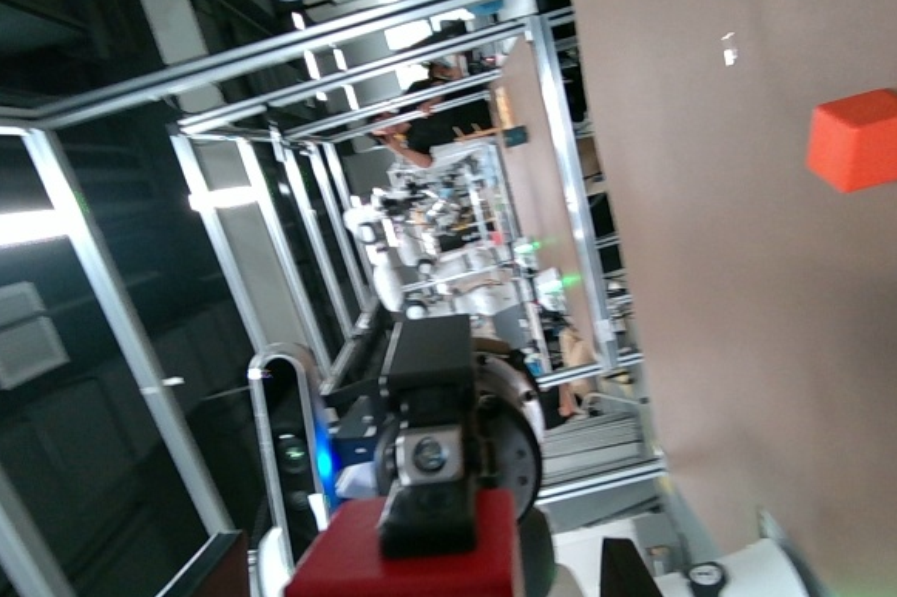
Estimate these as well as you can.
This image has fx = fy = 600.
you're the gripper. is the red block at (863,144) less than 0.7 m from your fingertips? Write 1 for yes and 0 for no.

1

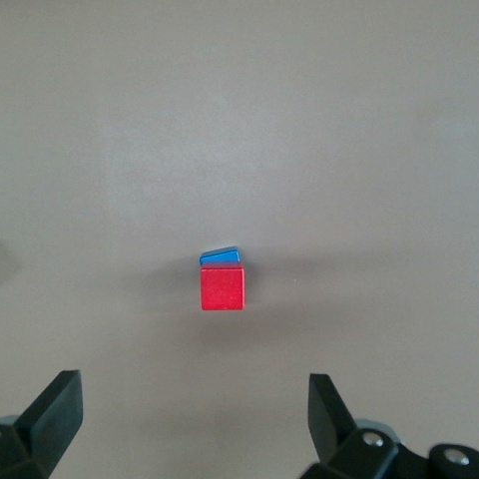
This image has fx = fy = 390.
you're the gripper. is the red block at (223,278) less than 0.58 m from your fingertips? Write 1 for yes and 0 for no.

1

